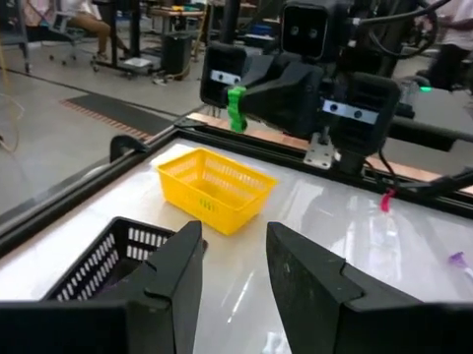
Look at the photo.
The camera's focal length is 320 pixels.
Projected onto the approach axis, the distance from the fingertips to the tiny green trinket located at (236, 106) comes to 14cm.
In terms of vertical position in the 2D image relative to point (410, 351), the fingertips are further up.
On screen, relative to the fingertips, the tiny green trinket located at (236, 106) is higher.
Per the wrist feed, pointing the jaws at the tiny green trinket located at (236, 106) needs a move up.
